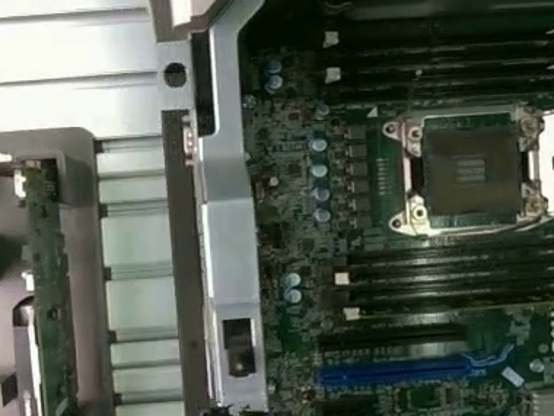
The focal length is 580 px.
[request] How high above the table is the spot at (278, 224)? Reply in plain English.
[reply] The spot at (278, 224) is 1.8 centimeters above the table.
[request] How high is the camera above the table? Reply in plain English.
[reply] The camera is 35.8 centimeters above the table.
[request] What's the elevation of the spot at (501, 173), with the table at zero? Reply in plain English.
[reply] Measured up from the table, the spot at (501, 173) is at 2.1 centimeters.
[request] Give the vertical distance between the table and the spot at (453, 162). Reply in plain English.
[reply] Relative to the table, the height of the spot at (453, 162) is 2.1 centimeters.
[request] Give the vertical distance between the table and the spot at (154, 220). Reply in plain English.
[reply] Measured up from the table, the spot at (154, 220) is at 0.0 centimeters.
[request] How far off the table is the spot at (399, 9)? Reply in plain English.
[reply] Relative to the table, the height of the spot at (399, 9) is 2.8 centimeters.
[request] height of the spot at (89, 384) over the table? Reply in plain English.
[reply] Measured up from the table, the spot at (89, 384) is at 0.0 centimeters.
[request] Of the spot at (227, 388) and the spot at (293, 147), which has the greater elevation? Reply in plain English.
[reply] Of the spot at (227, 388) and the spot at (293, 147), the spot at (227, 388) is higher.
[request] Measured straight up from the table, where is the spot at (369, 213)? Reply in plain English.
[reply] Relative to the table, the height of the spot at (369, 213) is 1.8 centimeters.
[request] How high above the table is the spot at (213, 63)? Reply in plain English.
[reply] The spot at (213, 63) is 15.1 centimeters above the table.
